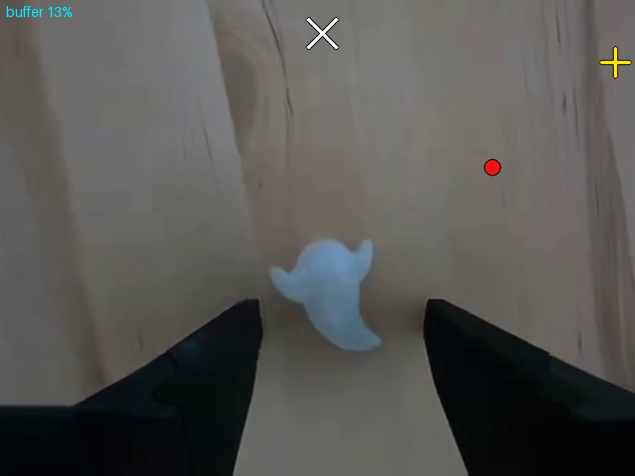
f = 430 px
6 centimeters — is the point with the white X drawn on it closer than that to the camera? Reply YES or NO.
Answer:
NO
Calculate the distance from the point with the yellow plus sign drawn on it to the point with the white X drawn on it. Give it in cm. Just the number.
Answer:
6.9
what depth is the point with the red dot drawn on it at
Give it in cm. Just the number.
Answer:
10.2
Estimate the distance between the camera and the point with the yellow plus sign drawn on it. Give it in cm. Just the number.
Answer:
10.2
